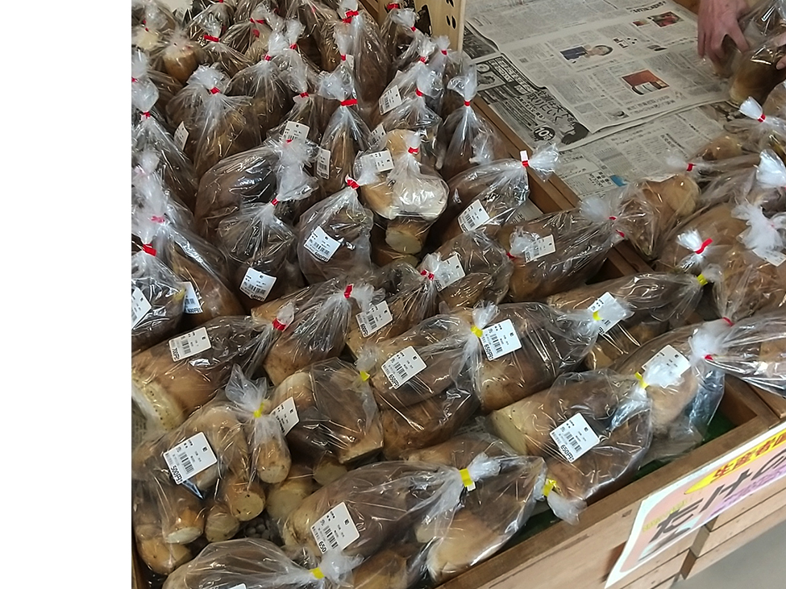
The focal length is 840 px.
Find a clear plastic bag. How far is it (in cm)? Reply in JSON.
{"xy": [583, 433], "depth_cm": 111.4}
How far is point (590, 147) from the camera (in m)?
1.64
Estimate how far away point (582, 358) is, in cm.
121.9
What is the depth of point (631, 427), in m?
1.13
